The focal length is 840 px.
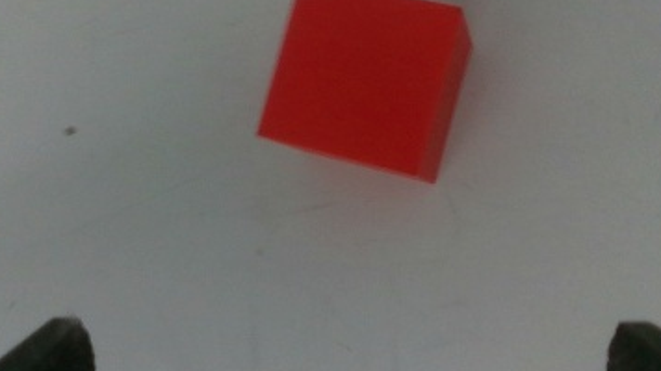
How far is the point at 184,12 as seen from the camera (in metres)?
0.29

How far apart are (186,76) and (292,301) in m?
0.09

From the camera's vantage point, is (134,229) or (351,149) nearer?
(351,149)

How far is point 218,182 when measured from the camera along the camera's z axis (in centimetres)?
28.9

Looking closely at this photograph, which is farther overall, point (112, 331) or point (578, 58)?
point (112, 331)

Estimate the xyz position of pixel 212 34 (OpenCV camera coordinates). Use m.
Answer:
(-0.042, -0.053, 0.292)

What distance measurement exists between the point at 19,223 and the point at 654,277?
0.22 m

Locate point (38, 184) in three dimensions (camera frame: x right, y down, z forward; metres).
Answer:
(-0.107, 0.000, 0.304)

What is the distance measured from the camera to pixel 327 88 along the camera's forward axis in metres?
0.23

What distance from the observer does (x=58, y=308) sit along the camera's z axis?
300 millimetres

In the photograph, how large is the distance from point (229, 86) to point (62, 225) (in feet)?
0.26

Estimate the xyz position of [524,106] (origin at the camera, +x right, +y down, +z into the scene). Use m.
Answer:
(0.061, -0.025, 0.268)

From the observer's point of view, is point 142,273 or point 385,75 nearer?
point 385,75

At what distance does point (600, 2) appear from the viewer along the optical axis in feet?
0.87

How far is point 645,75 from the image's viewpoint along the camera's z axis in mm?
261

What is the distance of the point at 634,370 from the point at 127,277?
21.5 cm

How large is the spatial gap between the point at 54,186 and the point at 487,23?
0.16 m

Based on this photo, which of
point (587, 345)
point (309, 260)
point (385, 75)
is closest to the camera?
point (385, 75)

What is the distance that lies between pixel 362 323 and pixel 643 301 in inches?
3.37

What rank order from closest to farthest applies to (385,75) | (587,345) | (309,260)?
(385,75) → (587,345) → (309,260)

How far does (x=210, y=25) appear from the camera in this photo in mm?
293

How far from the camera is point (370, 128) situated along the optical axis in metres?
0.23

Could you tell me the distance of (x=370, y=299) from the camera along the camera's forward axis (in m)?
0.28
